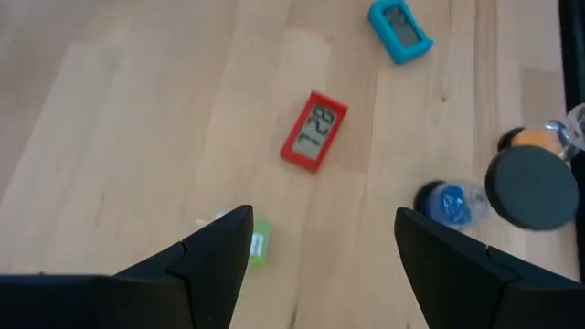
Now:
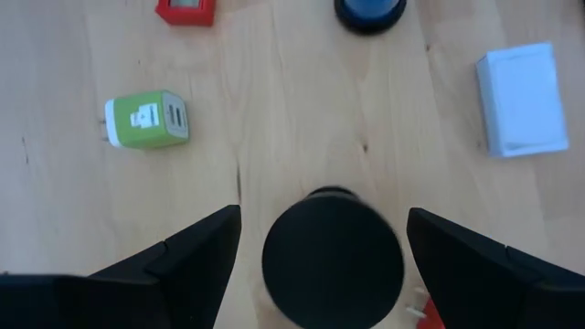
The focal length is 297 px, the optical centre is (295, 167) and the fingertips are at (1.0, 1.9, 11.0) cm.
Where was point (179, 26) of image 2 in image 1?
[289, 163]
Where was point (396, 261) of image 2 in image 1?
out of view
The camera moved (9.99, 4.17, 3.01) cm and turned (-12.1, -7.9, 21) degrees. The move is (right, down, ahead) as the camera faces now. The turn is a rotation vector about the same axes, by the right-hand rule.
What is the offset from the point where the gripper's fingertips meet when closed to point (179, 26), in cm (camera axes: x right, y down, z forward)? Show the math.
In image 1: (289, 163)
Lens distortion: small
Without the rotation = (289, 163) rotated by (12.1, 7.9, -21) degrees = (317, 95)
Parallax in x = 317 - 179 = 138 px
Pixels from centre = 317 - 295 = 22 px
Depth = (focal length * move right - pixels from centre * move ahead) / parallax = (297 * 9.99 - 22 * 3.01) / 138 = (2967.03 - 66.22) / 138 = 2900.81 / 138 = 21.0 cm
Right of the camera ≈ -8.3 cm
Down from the camera ≈ -10.1 cm
Offset = (right, down, depth) - fingertips = (-8.3, -10.1, 21.0) - (1.0, 1.9, 11.0) = (-9.3, -12.0, 10.0) cm
Between the fingers? no
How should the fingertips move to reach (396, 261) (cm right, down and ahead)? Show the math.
In image 1: out of view, so can't triangulate
Depth ≈ 9.8 cm
Right of the camera = (x - centre x) * depth / focal length = (396 - 295) * 9.8 / 297 = 3.3 cm
Down from the camera = (y - centre y) * depth / focal length = (261 - 167) * 9.8 / 297 = 3.1 cm
Offset = (right, down, depth) - fingertips = (3.3, 3.1, 9.8) - (1.0, 1.9, 11.0) = (2.3, 1.2, -1.2) cm
Between the fingers? maybe
